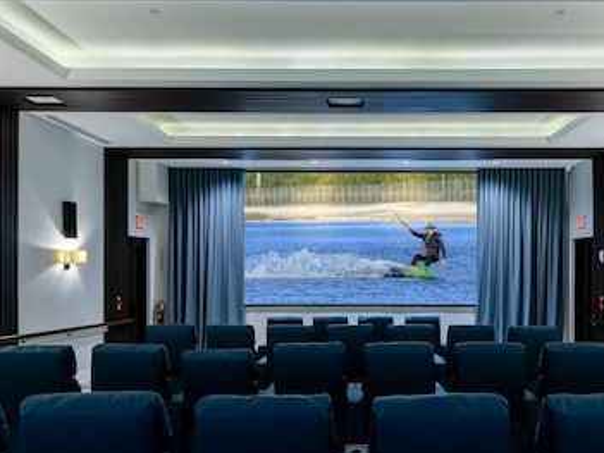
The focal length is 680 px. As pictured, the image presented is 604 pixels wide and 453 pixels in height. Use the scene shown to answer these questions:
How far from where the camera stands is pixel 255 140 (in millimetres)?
8531

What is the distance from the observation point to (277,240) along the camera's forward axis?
10.9m

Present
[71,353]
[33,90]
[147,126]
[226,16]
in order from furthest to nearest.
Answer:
1. [147,126]
2. [33,90]
3. [226,16]
4. [71,353]

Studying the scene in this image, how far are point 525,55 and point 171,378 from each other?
4.00 m

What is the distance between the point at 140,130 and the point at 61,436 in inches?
236

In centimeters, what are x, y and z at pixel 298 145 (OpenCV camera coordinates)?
(-3, -100, 843)

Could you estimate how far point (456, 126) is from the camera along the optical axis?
8407 millimetres

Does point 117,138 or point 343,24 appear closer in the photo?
point 343,24

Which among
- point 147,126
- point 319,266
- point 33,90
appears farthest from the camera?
point 319,266

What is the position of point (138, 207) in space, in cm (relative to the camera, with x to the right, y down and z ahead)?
(-228, -27, 980)

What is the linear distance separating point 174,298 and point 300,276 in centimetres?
198

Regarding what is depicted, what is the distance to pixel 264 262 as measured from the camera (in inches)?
430

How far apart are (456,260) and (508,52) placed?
5.50 meters

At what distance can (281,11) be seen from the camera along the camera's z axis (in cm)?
485

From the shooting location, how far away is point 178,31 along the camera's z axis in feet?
17.5

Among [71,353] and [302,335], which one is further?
[302,335]

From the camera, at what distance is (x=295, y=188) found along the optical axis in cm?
1095

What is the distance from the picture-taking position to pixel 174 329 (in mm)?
5901

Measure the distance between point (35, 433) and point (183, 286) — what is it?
854 cm

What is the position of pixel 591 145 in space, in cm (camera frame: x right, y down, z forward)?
(369, -103, 842)

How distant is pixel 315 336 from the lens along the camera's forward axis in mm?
5753

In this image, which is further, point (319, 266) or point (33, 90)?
point (319, 266)

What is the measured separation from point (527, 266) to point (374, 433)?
28.6 feet
